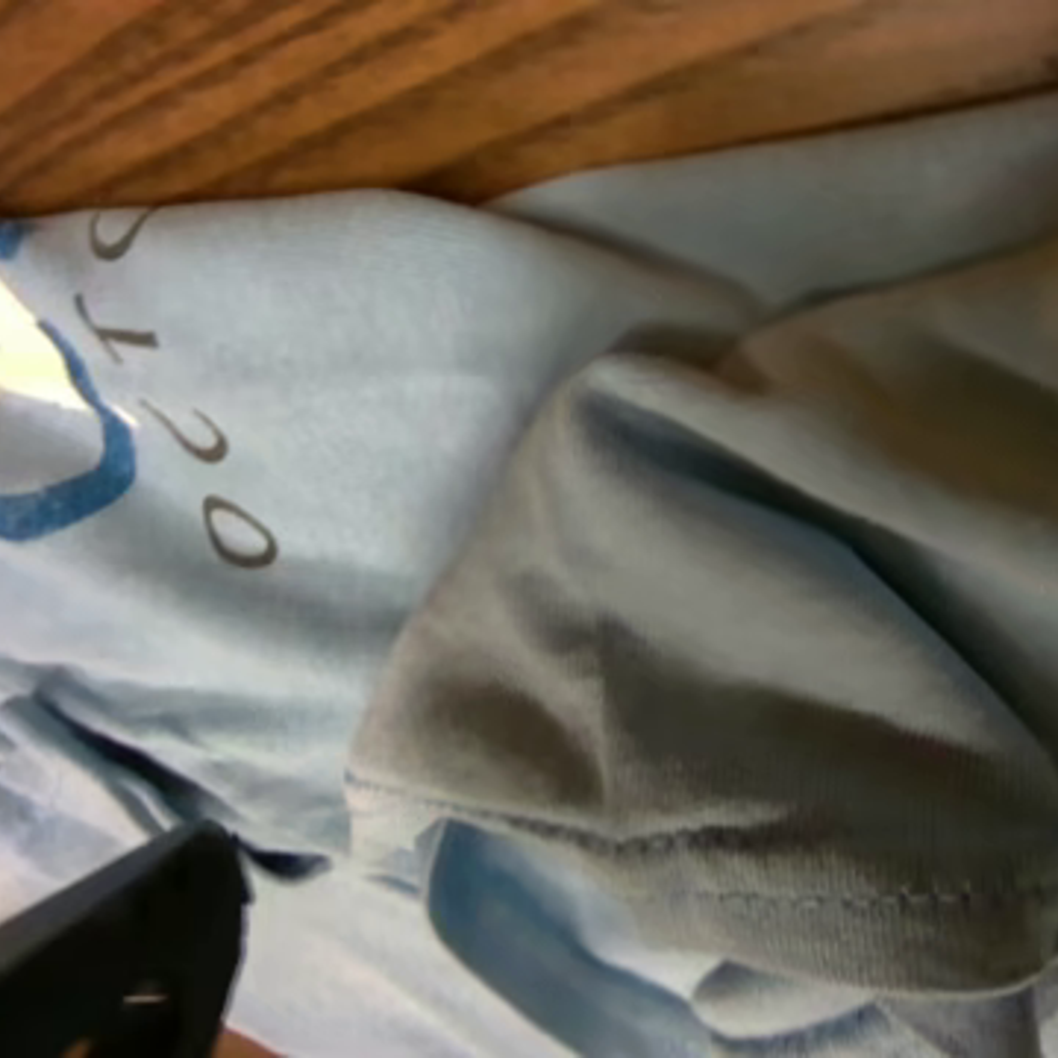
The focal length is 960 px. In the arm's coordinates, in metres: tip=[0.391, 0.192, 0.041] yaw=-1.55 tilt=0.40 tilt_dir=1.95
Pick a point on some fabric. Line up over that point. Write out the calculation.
Fabric: pixel (1038, 518)
Where the gripper would land: (696, 787)
Offset right in the image ≈ 0.029 m
Offset up in the image ≈ 0.028 m
Image right, in the arm's axes = (cos(yaw), sin(yaw)) = (cos(-1.55), sin(-1.55)) = (0.021, -1.000)
Image up, in the arm's axes = (-sin(yaw), cos(yaw)) = (1.000, 0.021)
Move = offset right · image right + offset up · image up = 0.029 · (0.021, -1.000) + 0.028 · (1.000, 0.021) = (0.029, -0.028) m
Target = tip + move = (0.391, 0.192) + (0.029, -0.028) = (0.420, 0.164) m
Length of the move = √(0.029² + (-0.028)²) = 0.040 m
Lined up before moving (within 0.02 m)? 0.040 ≥ 0.02, so no
